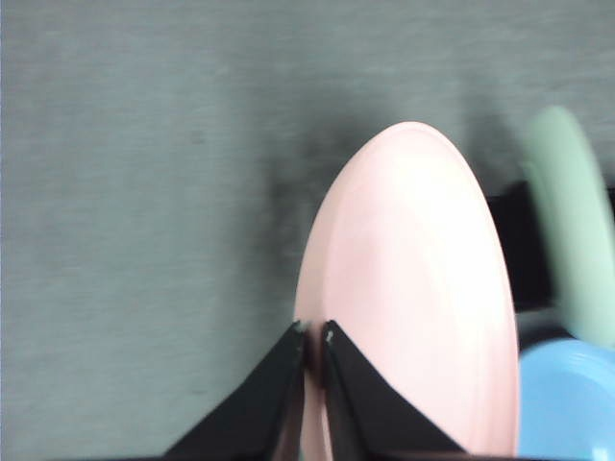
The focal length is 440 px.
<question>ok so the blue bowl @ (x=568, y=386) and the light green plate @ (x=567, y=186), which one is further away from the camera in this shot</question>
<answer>blue bowl</answer>
